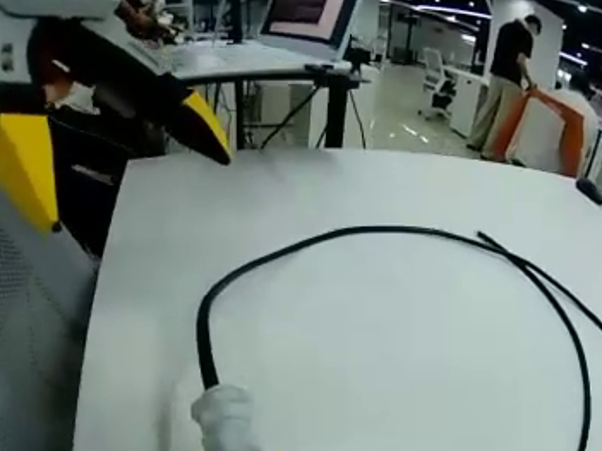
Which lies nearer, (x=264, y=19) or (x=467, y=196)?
(x=467, y=196)

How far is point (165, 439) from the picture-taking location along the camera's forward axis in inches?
6.84

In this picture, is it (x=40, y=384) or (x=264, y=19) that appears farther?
(x=264, y=19)

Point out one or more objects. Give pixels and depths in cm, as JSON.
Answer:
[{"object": "gland", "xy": [227, 426], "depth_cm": 10.9}]

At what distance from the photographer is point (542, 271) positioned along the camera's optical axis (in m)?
0.378

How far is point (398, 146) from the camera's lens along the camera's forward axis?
10.019ft

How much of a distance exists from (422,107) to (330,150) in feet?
13.840

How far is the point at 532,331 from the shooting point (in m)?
0.295

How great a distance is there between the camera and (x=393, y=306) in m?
0.300

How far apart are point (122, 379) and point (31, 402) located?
70 mm

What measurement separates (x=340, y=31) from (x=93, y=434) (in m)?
0.525

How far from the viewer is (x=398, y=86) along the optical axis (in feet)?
15.798

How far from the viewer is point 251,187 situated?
0.455 metres

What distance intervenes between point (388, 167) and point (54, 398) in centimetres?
54.0

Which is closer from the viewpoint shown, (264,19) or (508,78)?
(264,19)

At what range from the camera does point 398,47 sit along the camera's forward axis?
5.116m

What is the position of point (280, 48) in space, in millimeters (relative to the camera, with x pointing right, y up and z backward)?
(-25, 326, -609)

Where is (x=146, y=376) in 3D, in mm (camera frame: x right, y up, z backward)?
(-102, -99, -210)
